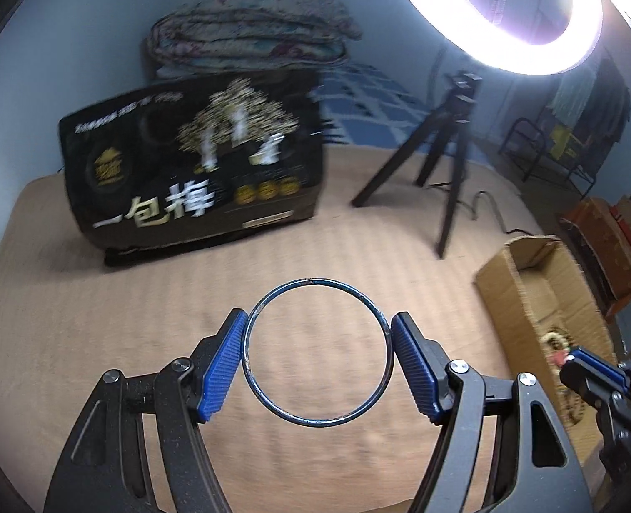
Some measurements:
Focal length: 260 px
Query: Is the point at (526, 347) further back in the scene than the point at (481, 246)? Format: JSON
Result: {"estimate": false}
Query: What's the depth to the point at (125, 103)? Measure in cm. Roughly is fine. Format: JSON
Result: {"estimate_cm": 13}
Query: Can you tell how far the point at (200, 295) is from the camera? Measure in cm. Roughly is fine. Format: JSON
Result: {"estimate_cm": 20}
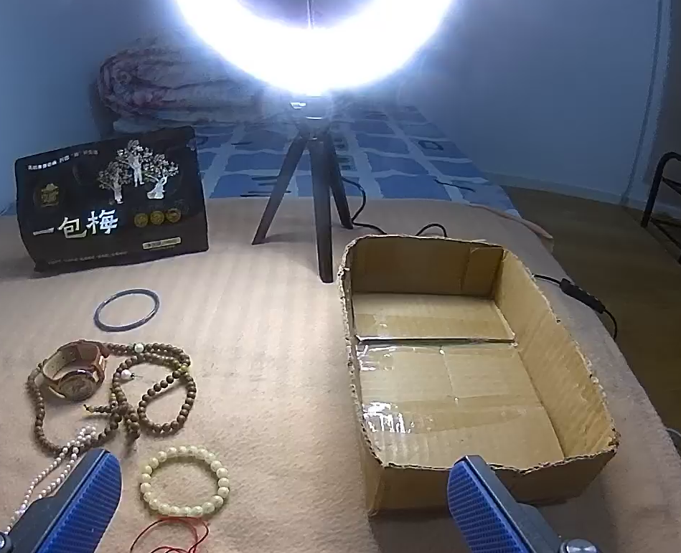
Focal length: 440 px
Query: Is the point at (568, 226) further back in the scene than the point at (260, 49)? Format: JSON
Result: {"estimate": true}
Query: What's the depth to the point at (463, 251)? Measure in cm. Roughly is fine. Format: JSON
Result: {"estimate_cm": 44}
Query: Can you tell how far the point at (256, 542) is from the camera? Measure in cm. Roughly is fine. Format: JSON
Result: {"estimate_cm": 23}
